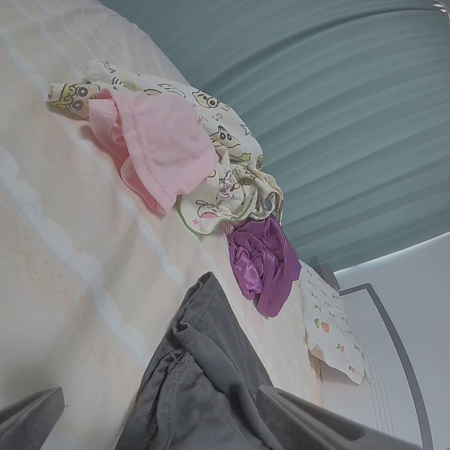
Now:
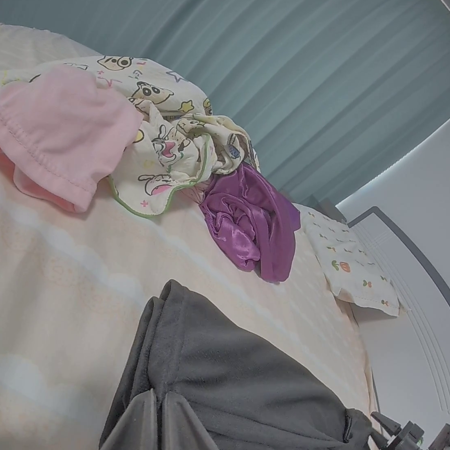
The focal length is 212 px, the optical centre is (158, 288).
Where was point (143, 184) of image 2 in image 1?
[197, 207]
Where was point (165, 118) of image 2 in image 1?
[229, 162]
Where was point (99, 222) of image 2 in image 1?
[167, 225]
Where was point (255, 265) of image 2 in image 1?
[255, 297]
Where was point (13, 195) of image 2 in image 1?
[118, 180]
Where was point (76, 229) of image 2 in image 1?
[155, 224]
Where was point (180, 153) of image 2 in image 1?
[231, 193]
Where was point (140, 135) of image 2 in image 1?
[213, 173]
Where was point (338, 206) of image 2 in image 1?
[335, 273]
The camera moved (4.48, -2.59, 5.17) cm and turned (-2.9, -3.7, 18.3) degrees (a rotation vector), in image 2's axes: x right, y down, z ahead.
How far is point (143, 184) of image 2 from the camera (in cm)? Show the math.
Match in image 1: (197, 207)
Lens distortion: too large to triangulate
Estimated depth ≈ 19.9 cm
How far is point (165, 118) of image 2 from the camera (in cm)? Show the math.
Match in image 1: (229, 162)
Lens distortion: too large to triangulate
Estimated depth ≈ 22.5 cm
